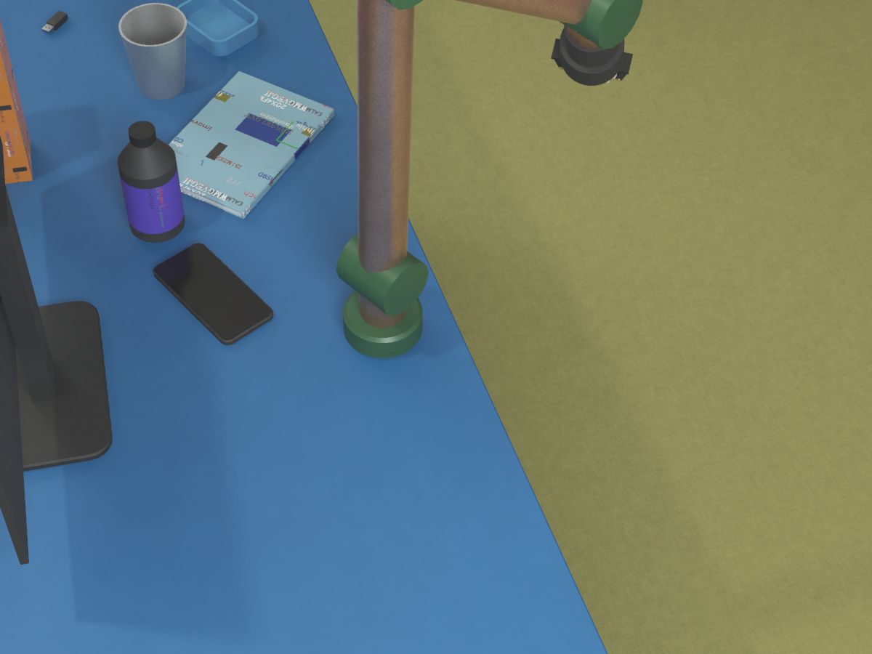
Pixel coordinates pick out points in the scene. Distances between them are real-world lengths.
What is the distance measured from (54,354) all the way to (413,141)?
162.0cm

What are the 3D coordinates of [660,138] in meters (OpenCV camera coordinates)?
(0.468, -0.393, 3.271)

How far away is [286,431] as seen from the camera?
1684 millimetres

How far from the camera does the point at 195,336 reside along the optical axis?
176.4 centimetres

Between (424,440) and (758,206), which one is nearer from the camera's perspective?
(424,440)

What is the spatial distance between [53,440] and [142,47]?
54.0 centimetres

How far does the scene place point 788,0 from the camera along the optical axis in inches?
140.51

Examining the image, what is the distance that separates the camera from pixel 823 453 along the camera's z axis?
276.7cm

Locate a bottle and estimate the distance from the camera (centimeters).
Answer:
(150, 185), 178.2 centimeters

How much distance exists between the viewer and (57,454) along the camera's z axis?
1.647m

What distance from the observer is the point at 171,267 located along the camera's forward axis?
1820 mm

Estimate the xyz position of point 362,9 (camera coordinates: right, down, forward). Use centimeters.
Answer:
(-6.6, -28.6, 141.3)

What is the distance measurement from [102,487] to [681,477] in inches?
52.89

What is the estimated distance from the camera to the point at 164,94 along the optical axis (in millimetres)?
2005

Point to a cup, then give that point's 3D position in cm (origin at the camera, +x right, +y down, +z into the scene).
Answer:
(156,48), at (-34.4, -34.3, 193.3)

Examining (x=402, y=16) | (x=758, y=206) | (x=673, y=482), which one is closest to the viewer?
(x=402, y=16)

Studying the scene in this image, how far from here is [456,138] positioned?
3259mm

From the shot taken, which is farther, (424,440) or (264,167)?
(264,167)

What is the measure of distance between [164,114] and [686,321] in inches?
50.58
